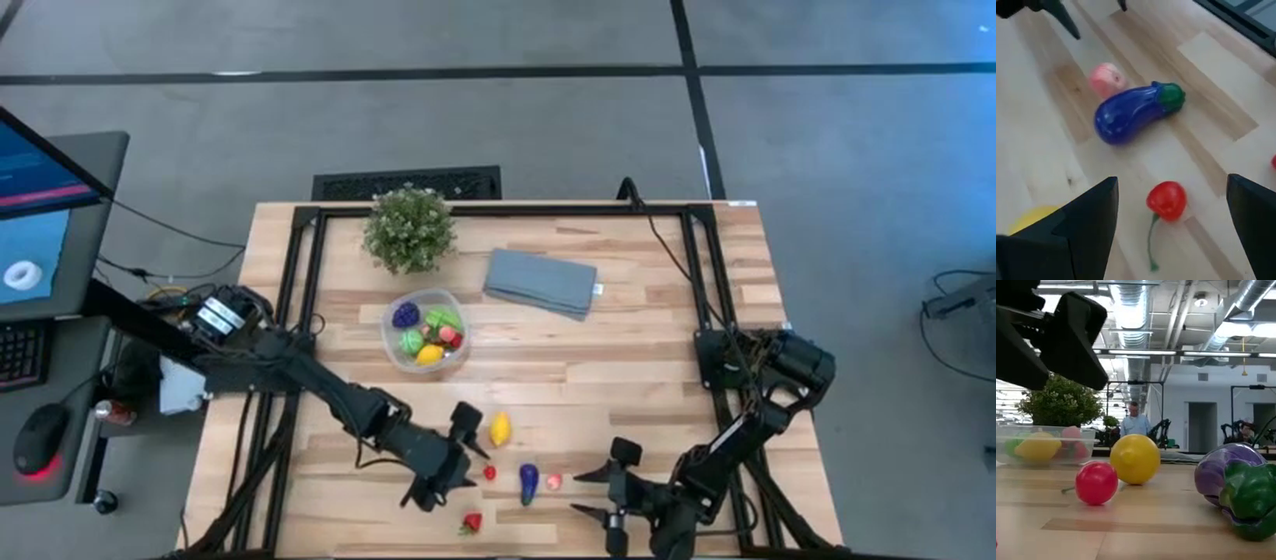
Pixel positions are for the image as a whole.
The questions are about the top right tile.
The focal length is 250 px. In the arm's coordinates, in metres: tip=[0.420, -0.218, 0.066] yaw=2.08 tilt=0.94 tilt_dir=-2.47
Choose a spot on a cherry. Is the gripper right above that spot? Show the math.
Cherry: at (1167, 199)
Going straight down, the gripper lands at: (1187, 227)
Offset right in the picture ≈ -0.009 m
Offset up in the picture ≈ 0.013 m
Picture right, in the arm's axes = (cos(yaw), sin(yaw)) = (cos(2.08), sin(2.08)) = (-0.487, 0.873)
Picture up, in the arm's axes = (-sin(yaw), cos(yaw)) = (-0.873, -0.487)
Move = offset right · picture right + offset up · picture up = -0.009 · (-0.487, 0.873) + 0.013 · (-0.873, -0.487) = (-0.007, -0.014) m
Target = tip + move = (0.420, -0.218) + (-0.007, -0.014) = (0.413, -0.232) m
Distance to move = √((-0.007)² + (-0.014)²) = 0.016 m
Lined up (within 0.02 m)? 0.016 < 0.02, so yes
